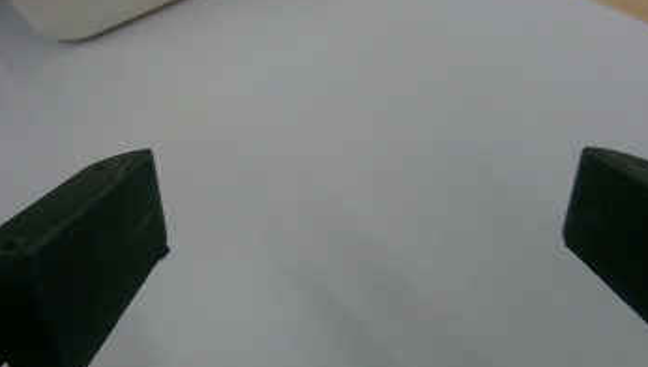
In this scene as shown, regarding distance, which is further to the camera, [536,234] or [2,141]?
[2,141]

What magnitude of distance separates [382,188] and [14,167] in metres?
0.223

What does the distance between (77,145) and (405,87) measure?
217mm

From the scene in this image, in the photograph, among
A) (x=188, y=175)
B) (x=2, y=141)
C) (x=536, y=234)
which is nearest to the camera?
(x=536, y=234)

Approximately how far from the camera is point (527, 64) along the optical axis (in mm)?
286

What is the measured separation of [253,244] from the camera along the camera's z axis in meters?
0.213

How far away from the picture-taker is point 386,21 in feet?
1.062

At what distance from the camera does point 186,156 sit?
250 mm

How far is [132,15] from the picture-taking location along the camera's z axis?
0.326 m

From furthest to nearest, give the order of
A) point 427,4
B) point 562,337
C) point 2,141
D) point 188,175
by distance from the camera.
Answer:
point 427,4 > point 2,141 > point 188,175 > point 562,337

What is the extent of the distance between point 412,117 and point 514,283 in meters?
0.118

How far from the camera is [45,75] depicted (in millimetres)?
300

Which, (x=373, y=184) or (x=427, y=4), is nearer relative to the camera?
(x=373, y=184)

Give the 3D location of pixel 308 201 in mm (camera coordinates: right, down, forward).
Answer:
(-9, 10, 228)

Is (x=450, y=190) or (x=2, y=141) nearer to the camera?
(x=450, y=190)

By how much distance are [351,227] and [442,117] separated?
0.331 feet

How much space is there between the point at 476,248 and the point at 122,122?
23.1 cm

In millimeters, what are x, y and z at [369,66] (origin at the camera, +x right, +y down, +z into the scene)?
(34, -85, 292)

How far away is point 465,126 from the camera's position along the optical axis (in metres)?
0.254

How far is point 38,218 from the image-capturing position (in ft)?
0.210

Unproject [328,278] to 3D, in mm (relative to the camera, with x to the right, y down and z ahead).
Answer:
(3, 46, 201)

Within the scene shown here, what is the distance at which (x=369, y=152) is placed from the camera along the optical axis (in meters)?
0.246

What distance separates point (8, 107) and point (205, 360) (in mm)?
233
